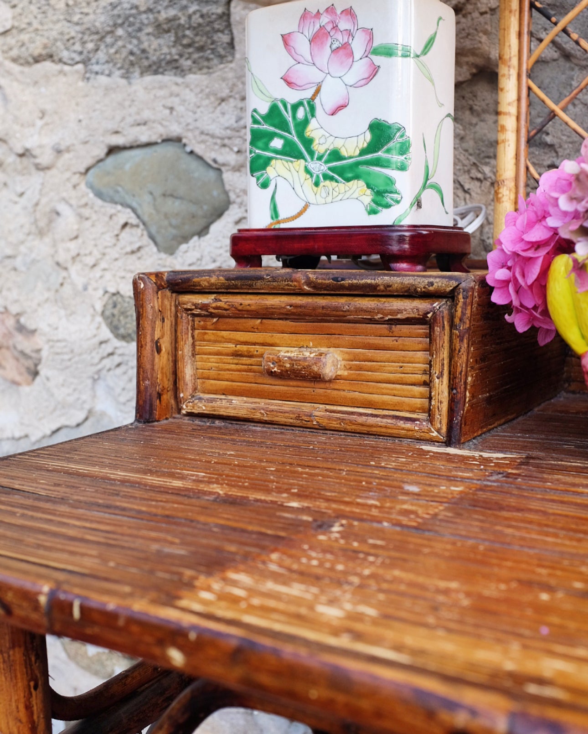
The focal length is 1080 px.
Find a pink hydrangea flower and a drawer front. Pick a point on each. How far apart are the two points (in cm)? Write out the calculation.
Pink hydrangea flower: at (525, 264), depth ≈ 64.5 cm
Drawer front: at (316, 360), depth ≈ 70.0 cm
Difference in the image plane ≈ 13.6 cm
Depth difference = 70.0 − 64.5 = 5.5 cm
Straight-line distance = √(difference in the image plane² + depth difference²) = √(13.6² + 5.5²) = 14.7 cm
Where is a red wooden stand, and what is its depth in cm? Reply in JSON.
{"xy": [358, 244], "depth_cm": 70.8}
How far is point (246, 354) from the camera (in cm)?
73.5
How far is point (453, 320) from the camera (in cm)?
65.9
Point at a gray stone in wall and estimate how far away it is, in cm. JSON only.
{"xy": [162, 191], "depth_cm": 95.9}
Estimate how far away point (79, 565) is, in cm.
49.6
